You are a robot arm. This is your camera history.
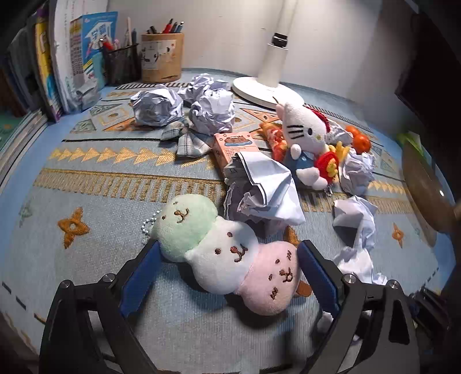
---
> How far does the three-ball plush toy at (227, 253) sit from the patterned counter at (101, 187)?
0.145 m
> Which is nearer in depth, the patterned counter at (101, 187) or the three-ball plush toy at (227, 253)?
the three-ball plush toy
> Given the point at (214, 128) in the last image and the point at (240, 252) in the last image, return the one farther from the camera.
the point at (214, 128) in the last image
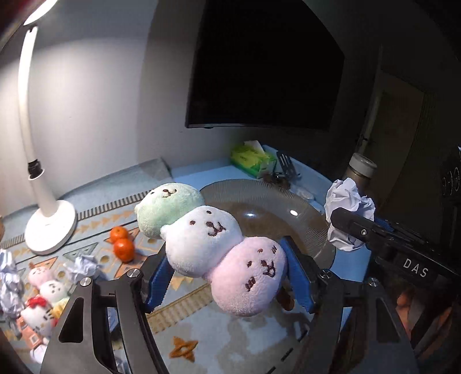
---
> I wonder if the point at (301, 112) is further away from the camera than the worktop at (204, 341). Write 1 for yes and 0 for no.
1
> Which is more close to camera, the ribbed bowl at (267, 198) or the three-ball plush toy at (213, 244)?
the three-ball plush toy
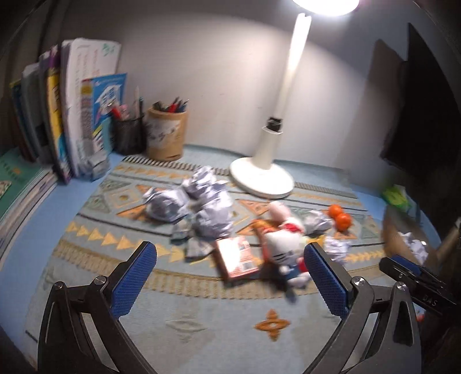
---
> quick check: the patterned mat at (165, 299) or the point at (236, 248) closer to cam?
the patterned mat at (165, 299)
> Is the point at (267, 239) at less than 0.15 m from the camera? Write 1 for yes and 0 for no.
0
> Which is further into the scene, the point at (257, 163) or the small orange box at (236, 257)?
the point at (257, 163)
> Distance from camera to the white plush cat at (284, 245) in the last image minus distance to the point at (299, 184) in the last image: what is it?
-0.248 m
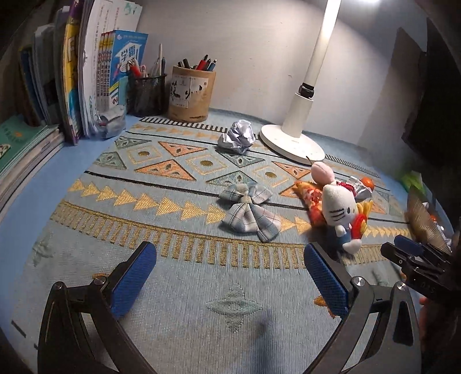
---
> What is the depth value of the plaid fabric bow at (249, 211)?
0.186 m
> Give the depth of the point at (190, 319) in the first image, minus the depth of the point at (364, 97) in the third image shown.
-0.273 m
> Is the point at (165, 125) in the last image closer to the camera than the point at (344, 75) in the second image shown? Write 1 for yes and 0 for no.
1
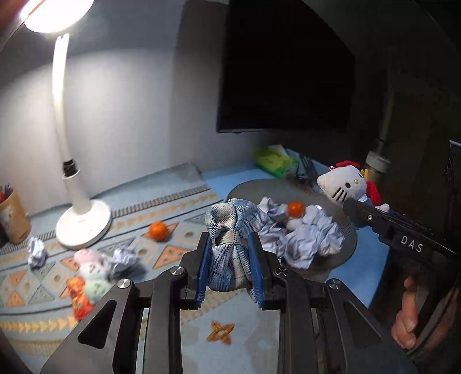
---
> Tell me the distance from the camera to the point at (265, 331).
0.191 m
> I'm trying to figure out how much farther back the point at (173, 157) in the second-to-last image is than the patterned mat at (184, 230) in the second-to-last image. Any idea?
0.087 m
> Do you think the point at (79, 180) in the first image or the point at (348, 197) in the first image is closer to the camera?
the point at (79, 180) in the first image
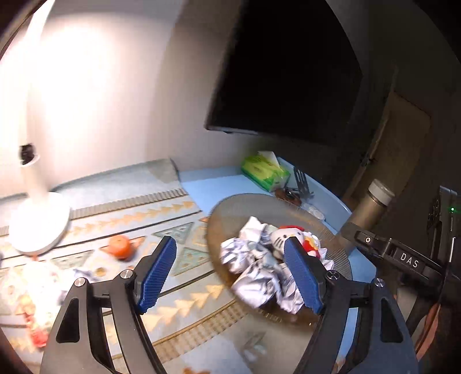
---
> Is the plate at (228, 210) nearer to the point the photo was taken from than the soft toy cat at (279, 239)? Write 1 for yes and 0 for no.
0
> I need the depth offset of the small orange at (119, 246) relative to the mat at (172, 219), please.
-0.120 m
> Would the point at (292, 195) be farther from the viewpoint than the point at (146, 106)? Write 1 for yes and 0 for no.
1
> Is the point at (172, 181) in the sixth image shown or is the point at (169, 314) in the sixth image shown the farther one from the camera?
the point at (172, 181) in the sixth image shown
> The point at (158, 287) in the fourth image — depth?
0.121 m
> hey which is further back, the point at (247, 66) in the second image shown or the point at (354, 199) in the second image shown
the point at (247, 66) in the second image shown
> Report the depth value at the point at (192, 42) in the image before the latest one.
0.339 m
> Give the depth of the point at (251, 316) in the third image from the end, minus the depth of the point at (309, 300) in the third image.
-0.080 m
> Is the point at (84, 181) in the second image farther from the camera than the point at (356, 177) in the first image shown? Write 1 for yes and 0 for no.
1
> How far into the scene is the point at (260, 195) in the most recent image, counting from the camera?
0.365 m
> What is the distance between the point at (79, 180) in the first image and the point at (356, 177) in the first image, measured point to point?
0.326 m
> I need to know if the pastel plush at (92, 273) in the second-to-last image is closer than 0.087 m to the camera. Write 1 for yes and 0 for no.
0
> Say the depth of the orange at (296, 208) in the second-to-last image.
0.362 m
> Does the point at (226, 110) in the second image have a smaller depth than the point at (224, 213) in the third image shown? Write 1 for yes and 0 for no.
0
